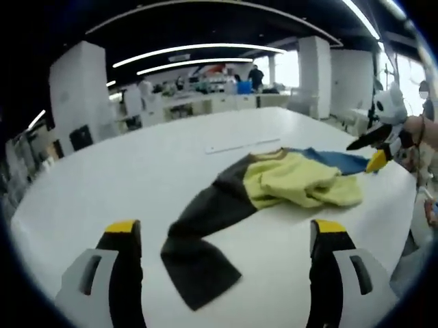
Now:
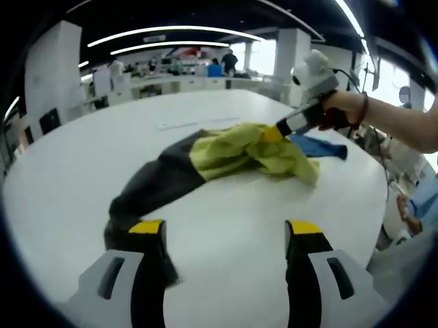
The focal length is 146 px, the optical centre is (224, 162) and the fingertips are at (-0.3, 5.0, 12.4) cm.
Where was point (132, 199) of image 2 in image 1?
[191, 224]
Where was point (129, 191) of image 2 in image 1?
[187, 217]
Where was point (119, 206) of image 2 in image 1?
[178, 230]
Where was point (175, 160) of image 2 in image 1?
[230, 187]
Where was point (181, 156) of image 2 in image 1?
[235, 182]
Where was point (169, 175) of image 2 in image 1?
[224, 201]
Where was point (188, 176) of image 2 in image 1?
[244, 202]
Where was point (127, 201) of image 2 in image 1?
[186, 225]
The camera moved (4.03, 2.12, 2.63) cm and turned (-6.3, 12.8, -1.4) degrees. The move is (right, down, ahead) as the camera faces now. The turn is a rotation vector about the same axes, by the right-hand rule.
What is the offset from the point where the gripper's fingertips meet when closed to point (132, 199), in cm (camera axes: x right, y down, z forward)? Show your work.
In image 1: (191, 224)
Lens distortion: too large to triangulate
Depth ≈ 18.7 cm
Right of the camera ≈ -14.2 cm
Down from the camera ≈ 5.8 cm
From the fingertips = (right, down, depth) - fingertips = (-14.2, 5.8, 18.7) - (-0.3, 5.0, 12.4) = (-13.9, 0.8, 6.3) cm
Between the fingers? no
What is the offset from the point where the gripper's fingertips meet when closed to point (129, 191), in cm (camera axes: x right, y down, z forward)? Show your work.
In image 1: (187, 217)
Lens distortion: too large to triangulate
Depth ≈ 19.5 cm
Right of the camera ≈ -15.2 cm
Down from the camera ≈ 4.7 cm
From the fingertips = (right, down, depth) - fingertips = (-15.2, 4.7, 19.5) - (-0.3, 5.0, 12.4) = (-14.9, -0.3, 7.1) cm
Between the fingers? no
